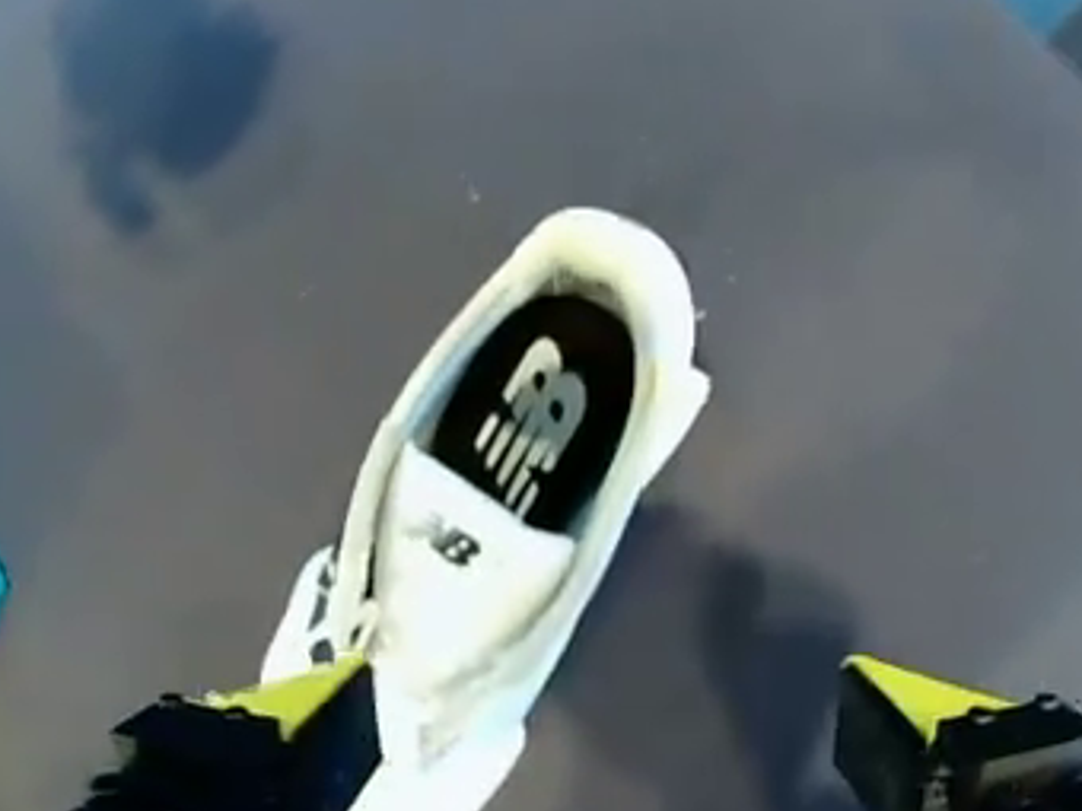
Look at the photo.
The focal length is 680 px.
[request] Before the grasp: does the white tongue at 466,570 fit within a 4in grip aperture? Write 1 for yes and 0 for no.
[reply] 1
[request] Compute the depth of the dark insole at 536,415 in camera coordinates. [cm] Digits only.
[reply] 23.5
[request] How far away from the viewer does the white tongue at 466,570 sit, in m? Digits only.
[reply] 0.176
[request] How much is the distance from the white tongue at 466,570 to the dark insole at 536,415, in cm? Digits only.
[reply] 7.4
